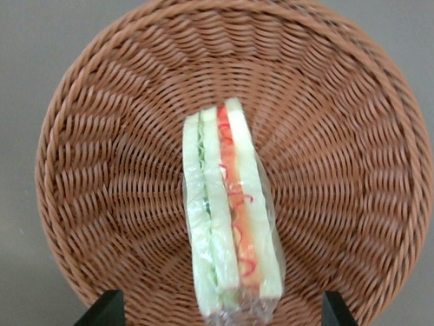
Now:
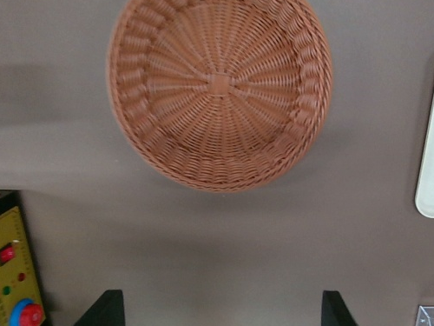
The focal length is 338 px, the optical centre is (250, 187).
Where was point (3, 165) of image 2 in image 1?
out of view
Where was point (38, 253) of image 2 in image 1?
out of view
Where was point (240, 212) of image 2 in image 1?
out of view
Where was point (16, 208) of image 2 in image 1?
out of view
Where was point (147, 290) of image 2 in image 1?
out of view
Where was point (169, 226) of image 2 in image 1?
out of view
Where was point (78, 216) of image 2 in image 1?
out of view
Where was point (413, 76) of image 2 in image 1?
out of view
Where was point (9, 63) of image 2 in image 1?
out of view
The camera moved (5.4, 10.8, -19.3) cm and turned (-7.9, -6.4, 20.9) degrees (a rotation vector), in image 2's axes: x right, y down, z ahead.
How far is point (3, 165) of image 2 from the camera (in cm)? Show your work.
In image 1: out of view, so can't triangulate
Depth by eye ~ 53.9 cm
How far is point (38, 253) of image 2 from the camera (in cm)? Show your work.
In image 1: out of view, so can't triangulate
Depth by eye ~ 59.3 cm
